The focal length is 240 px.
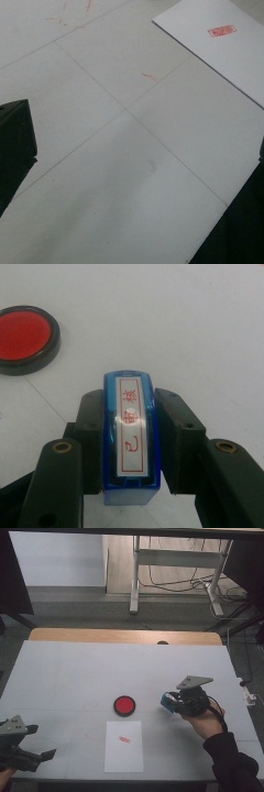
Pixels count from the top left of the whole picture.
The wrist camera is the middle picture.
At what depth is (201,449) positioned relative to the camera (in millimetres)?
76

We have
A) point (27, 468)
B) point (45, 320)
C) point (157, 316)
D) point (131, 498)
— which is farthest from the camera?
point (157, 316)

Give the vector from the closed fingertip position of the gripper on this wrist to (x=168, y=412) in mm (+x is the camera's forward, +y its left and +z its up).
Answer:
(-28, -16, 1)

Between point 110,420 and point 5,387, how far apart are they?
13.0cm

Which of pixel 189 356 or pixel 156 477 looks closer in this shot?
pixel 156 477

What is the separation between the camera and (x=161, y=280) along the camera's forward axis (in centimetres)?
26.8

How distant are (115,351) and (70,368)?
1.69 inches

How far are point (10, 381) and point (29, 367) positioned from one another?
1.9 cm

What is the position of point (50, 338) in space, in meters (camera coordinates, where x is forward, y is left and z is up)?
(0.192, 0.068, 0.048)

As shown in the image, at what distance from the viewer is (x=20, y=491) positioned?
63 millimetres

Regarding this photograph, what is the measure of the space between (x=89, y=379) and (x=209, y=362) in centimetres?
10.5

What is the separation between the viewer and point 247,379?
0.693 ft

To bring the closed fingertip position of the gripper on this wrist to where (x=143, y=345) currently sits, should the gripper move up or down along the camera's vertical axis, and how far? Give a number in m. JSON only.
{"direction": "up", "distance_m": 0.051}

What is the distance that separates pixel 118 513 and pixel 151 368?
0.114 meters

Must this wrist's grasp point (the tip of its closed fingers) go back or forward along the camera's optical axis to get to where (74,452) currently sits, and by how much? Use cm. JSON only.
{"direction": "back", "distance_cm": 4.6}

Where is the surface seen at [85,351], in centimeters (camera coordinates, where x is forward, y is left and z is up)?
(20.6, 4.1, 3.9)

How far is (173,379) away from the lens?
7.97 inches

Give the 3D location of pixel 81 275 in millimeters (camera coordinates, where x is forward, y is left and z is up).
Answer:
(259, 57, 133)

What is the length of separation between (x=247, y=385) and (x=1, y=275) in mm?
268

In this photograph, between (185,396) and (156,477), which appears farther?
(185,396)

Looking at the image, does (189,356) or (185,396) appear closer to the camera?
(185,396)

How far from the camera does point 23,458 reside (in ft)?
0.507

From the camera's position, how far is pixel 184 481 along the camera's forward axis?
0.080m

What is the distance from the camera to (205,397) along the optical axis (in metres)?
0.197

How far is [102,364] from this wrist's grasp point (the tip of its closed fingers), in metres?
0.097

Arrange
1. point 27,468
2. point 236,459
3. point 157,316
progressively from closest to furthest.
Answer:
point 236,459
point 27,468
point 157,316

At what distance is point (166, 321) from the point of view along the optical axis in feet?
0.775
